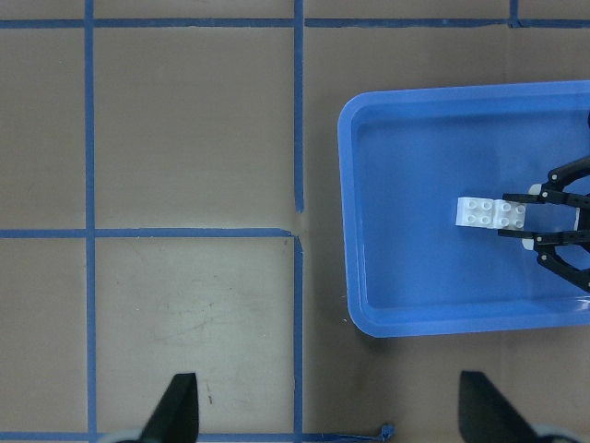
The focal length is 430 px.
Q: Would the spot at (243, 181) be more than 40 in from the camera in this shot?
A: No
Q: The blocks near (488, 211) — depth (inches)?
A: 18.3 in
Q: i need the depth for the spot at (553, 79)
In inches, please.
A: 18.5 in
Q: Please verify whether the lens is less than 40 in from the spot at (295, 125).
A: Yes
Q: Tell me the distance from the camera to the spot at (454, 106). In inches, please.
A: 18.5 in
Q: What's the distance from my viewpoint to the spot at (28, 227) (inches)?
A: 19.0 in
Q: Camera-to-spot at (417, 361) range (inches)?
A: 19.4 in
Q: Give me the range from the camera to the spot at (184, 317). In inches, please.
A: 19.3 in
